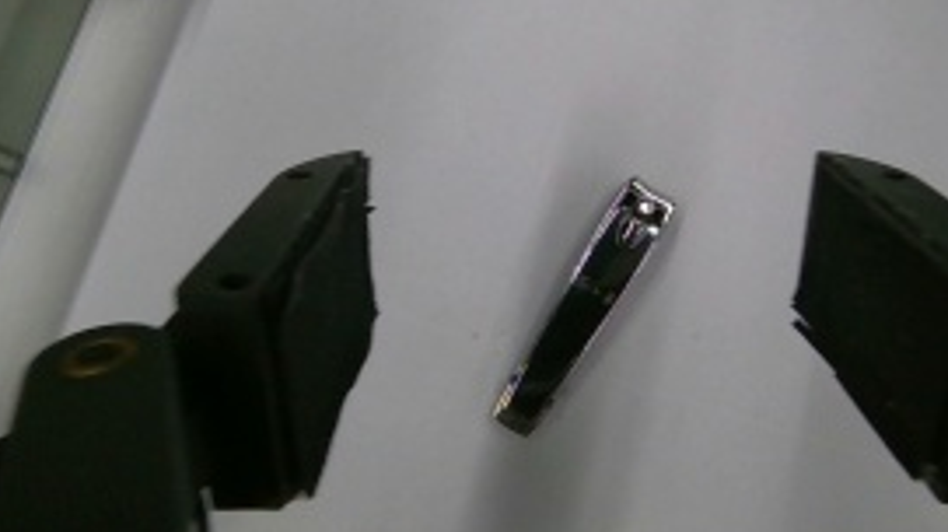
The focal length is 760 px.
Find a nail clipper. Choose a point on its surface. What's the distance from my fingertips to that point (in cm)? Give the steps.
Where the fingertips would meet: pixel (610, 223), depth ≈ 11.2 cm
Nail clipper: pixel (585, 309), depth ≈ 15.2 cm
Forward = object depth - fingertip depth = 15.2 - 11.2 = 4.0 cm
Right of the fingertips ≈ -0.1 cm
Down from the fingertips ≈ 1.8 cm
Straight-line distance = √(forward² + right² + down²) = √(4.0² + (-0.1)² + 1.8²) = 4.4 cm
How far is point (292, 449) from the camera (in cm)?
7.5
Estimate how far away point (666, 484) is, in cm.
15.6
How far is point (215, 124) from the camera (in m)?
0.163
